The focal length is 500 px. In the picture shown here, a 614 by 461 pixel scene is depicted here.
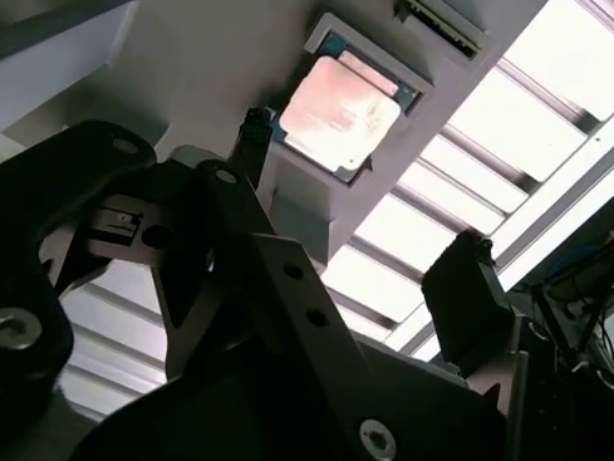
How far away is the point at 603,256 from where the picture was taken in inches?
45.15

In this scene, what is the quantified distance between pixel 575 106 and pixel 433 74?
0.073m

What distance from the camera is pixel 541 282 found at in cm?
119.8

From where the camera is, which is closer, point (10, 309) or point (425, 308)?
point (10, 309)

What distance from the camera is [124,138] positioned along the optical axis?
10.6 cm

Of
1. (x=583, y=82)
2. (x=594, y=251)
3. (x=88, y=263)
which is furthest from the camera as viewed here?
(x=594, y=251)

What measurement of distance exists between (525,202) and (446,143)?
5.7 centimetres

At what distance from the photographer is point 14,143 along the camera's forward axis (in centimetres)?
25.7

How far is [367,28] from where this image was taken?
21.0cm

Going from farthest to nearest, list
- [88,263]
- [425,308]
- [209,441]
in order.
[425,308]
[88,263]
[209,441]

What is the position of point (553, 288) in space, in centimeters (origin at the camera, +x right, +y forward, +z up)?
(60.7, 120.5, -14.3)

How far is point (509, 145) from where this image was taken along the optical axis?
24.3cm

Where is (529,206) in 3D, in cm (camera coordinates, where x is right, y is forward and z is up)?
(11.9, 26.1, 1.3)

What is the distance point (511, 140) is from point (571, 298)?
46.21 inches

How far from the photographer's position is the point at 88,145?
0.099 meters

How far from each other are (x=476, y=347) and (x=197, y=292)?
0.230 ft

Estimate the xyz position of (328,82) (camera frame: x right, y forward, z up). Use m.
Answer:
(0.009, 0.210, 0.062)

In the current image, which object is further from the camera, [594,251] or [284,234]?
[594,251]

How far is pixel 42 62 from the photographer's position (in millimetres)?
156

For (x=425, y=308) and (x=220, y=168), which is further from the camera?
(x=425, y=308)

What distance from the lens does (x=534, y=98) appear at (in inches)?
9.02

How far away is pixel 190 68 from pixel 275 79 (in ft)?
0.127

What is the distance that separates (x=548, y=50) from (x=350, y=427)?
212mm
